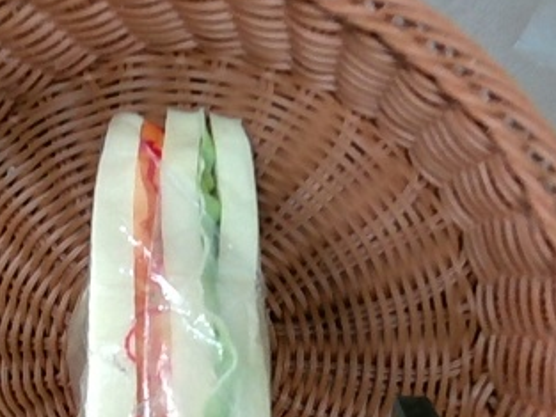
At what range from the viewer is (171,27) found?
0.722 ft

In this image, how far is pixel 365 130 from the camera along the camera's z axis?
23.9cm

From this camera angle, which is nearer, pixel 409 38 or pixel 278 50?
pixel 409 38

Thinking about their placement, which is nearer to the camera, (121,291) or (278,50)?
(121,291)

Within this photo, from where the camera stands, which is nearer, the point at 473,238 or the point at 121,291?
the point at 121,291

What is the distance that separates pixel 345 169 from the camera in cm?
24.5

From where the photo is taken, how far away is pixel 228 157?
210 millimetres

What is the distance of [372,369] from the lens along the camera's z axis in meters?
0.26

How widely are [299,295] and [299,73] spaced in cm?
8.0

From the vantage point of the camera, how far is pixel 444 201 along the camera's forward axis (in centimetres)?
23.3

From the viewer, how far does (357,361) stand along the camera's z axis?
0.26 m

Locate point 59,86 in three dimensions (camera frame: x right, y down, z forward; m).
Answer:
(-0.078, -0.044, 0.239)

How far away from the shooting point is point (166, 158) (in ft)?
0.66

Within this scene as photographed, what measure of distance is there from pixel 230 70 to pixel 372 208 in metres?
0.07

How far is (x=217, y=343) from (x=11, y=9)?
0.387 feet

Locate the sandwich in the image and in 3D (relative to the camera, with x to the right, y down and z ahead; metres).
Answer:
(171, 343), at (-0.029, 0.036, 0.187)

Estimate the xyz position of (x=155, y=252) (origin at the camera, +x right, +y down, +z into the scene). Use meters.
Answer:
(-0.034, 0.012, 0.192)

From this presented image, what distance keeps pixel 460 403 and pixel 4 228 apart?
0.583ft
